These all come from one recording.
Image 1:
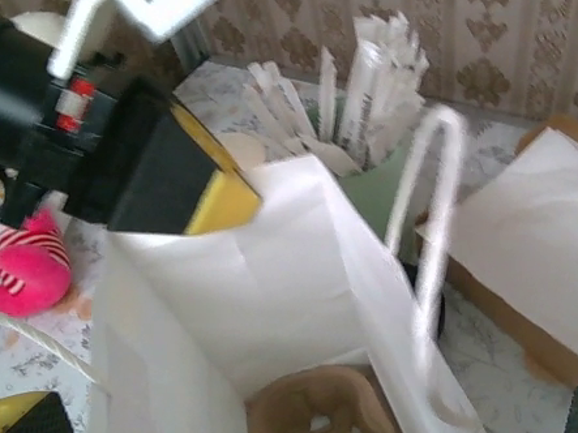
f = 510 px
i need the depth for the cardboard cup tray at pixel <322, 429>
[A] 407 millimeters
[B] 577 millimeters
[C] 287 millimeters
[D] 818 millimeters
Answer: A
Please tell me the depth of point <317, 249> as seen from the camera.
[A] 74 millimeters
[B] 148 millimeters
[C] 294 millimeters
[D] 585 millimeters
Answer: C
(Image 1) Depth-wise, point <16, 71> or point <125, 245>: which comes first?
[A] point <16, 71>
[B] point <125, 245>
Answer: A
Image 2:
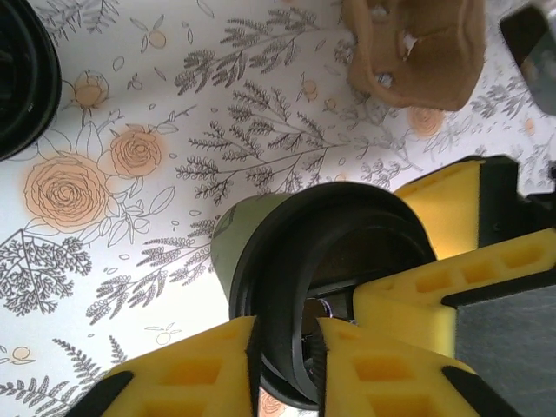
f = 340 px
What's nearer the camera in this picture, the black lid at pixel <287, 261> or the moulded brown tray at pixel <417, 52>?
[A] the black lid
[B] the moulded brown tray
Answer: A
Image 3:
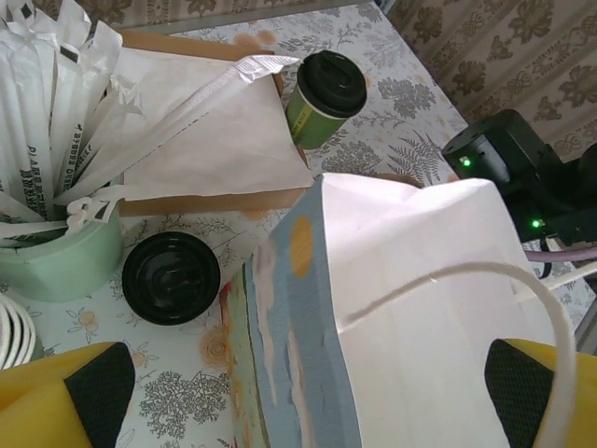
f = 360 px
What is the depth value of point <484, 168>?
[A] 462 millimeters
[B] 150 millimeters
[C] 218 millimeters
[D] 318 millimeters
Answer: D
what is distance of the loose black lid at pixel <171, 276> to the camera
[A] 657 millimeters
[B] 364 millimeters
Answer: B
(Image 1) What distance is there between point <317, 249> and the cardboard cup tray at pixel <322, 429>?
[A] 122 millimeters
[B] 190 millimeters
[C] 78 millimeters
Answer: B
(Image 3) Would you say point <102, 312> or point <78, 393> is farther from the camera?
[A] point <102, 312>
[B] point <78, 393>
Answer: A
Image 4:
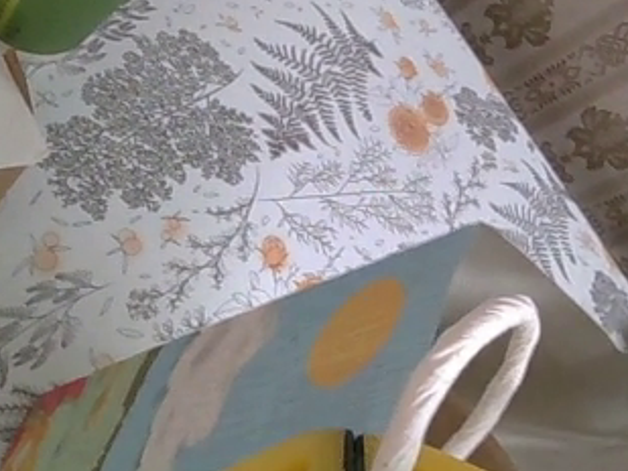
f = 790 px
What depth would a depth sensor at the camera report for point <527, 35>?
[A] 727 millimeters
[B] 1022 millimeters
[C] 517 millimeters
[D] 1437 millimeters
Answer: A
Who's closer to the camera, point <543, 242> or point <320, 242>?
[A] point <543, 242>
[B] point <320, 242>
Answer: B
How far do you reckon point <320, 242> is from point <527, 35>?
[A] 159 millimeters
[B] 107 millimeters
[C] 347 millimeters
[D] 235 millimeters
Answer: C
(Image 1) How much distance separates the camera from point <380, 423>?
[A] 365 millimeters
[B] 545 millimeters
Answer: A
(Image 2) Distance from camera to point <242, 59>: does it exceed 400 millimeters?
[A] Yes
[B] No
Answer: B
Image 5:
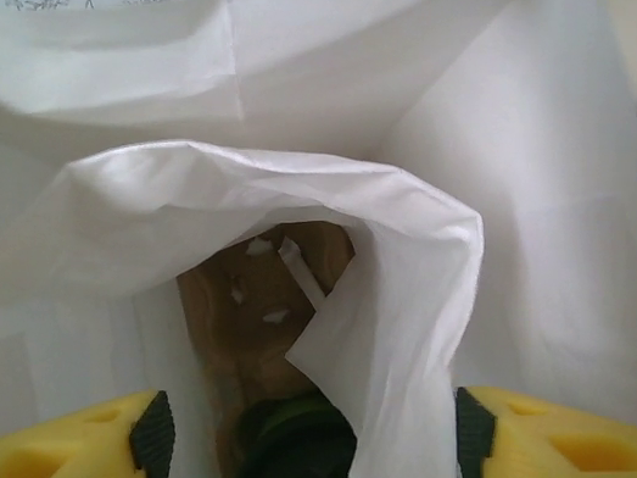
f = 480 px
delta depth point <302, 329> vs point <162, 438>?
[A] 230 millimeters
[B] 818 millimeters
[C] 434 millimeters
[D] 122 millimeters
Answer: A
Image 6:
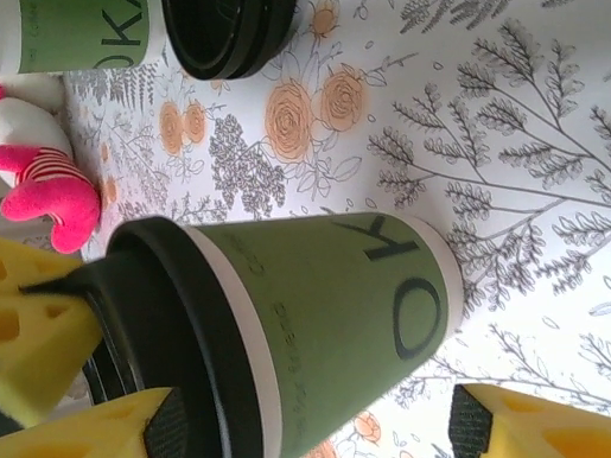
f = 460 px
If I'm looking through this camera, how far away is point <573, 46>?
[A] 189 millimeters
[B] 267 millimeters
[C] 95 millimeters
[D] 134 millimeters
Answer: D
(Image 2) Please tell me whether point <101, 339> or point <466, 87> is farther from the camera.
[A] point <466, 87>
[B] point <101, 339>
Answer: A
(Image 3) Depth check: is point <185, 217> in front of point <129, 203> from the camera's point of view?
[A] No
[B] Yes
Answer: A
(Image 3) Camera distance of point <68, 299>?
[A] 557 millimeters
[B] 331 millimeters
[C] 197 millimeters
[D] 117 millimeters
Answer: B
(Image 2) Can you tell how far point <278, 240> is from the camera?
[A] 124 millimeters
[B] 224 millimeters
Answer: A
